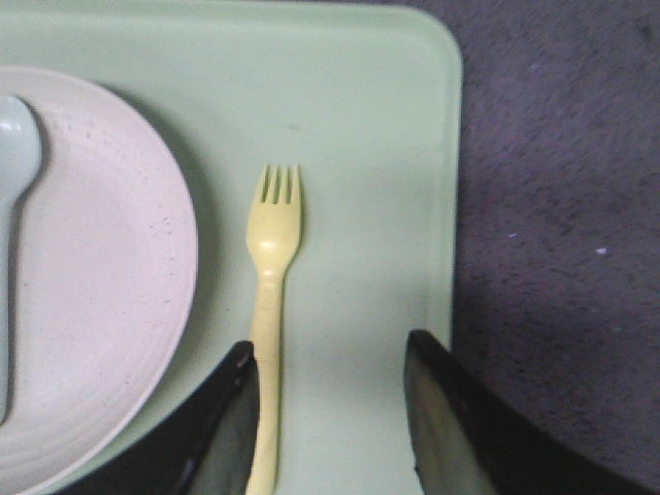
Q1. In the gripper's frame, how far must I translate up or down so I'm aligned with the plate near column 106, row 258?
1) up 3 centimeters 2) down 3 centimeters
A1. 2

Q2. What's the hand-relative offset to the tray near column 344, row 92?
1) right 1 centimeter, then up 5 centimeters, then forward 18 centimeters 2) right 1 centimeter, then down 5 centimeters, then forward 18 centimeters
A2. 1

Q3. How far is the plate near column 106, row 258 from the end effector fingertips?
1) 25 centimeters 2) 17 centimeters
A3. 2

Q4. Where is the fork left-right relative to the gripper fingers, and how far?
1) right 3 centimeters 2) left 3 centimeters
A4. 2

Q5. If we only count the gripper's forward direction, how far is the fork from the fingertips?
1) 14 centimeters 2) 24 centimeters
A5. 1

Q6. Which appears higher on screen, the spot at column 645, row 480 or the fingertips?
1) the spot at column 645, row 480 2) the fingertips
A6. 2

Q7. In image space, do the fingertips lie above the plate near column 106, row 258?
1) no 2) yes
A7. 1

